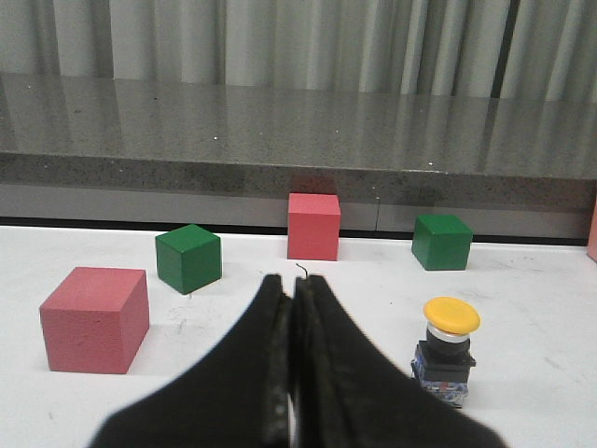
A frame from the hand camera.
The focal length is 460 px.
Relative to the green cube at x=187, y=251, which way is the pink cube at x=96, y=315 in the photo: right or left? left
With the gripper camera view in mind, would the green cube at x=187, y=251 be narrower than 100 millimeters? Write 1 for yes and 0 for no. 1
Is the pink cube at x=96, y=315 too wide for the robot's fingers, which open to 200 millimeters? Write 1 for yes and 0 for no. 0
